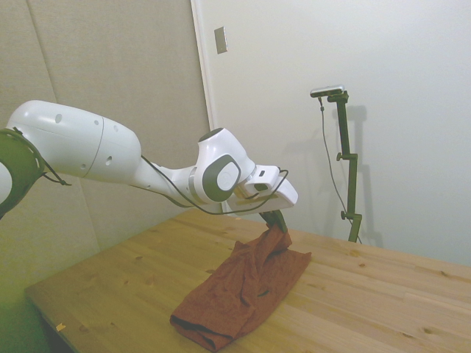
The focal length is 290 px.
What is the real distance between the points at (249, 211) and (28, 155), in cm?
52.9
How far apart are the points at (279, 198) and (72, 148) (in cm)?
45.6
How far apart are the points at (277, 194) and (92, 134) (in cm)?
42.6
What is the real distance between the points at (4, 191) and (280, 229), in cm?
62.1
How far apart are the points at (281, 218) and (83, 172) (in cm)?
50.6
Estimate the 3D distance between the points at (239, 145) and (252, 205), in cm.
17.6
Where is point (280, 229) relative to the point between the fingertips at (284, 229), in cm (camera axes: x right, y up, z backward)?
-1.2, 0.2, 1.1
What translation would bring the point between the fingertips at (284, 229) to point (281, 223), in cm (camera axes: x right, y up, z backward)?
-1.3, 2.1, 2.8
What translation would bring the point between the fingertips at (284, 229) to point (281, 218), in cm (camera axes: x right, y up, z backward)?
-1.2, 3.7, 2.5
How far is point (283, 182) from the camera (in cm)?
68.4
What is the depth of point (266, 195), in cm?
71.5
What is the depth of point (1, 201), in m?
0.335
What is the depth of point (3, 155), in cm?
33.5
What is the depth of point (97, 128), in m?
0.444
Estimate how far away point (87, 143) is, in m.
0.432
